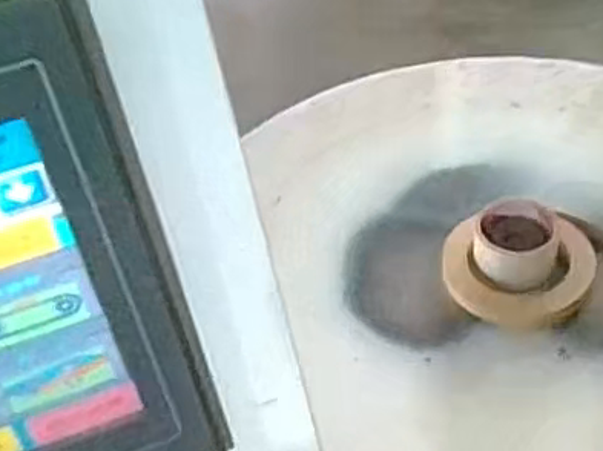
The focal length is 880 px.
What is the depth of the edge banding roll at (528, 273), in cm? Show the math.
Edges: (440, 264), (598, 264)
True span ≈ 16.6 cm
Apparent span = 598 − 440 = 158 px
Distance from the camera = focal length × true span / apparent span = 880 × 16.6 / 158 = 92.5 cm
